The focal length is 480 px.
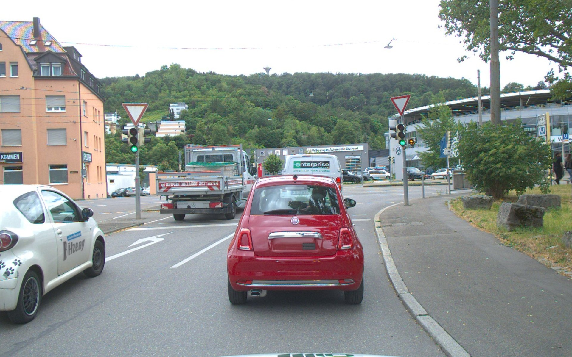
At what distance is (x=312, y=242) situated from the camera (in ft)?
17.1

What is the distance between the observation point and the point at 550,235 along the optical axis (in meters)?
8.54

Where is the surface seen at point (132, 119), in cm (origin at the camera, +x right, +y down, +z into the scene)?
(-544, -184, 1649)

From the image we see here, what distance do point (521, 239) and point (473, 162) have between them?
856 centimetres

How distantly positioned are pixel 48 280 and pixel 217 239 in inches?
219

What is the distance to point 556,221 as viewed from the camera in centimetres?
1066

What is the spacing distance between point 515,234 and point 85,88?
5104 cm

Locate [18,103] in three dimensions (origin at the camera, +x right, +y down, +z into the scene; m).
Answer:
(-26.85, -6.84, 47.53)

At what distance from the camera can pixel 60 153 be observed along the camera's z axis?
158ft

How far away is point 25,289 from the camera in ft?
16.5

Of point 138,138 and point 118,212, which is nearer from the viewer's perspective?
point 138,138

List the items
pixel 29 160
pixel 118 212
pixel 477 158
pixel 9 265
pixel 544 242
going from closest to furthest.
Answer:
pixel 9 265, pixel 544 242, pixel 477 158, pixel 118 212, pixel 29 160

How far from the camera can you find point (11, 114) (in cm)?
4723

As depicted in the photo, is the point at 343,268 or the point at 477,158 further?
the point at 477,158

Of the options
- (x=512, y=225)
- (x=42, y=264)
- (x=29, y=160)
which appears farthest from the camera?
(x=29, y=160)

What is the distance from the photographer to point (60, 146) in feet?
159

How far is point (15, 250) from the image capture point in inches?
193

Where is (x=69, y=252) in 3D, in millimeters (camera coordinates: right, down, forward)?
(-2862, 947, 6218)

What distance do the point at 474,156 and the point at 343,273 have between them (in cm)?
1333

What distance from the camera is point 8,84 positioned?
47190mm

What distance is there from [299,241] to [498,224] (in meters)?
6.82

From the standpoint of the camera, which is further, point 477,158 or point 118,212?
point 118,212

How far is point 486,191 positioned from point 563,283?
38.6 feet
